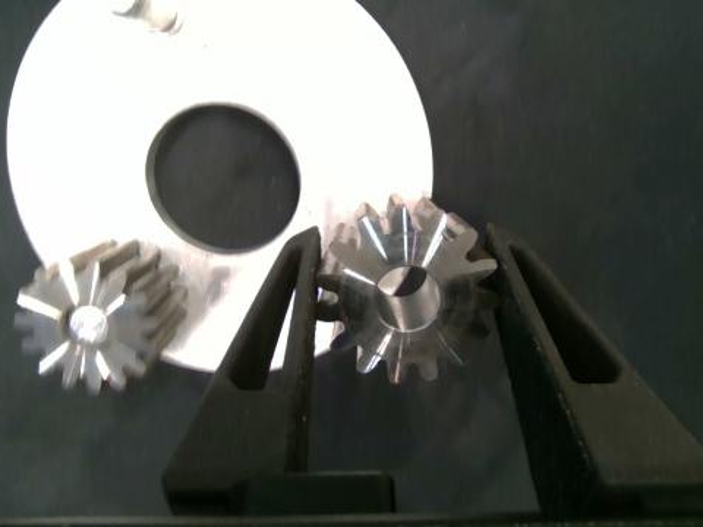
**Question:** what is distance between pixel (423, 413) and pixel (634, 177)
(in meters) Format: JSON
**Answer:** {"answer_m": 0.116}

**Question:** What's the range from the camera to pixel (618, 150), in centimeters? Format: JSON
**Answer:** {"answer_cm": 15.9}

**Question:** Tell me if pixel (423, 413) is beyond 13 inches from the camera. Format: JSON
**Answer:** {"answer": false}

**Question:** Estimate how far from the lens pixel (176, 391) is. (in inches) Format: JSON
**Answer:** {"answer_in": 7.4}

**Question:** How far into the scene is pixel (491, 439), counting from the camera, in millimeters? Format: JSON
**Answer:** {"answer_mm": 192}

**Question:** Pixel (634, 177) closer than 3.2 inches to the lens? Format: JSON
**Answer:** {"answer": false}

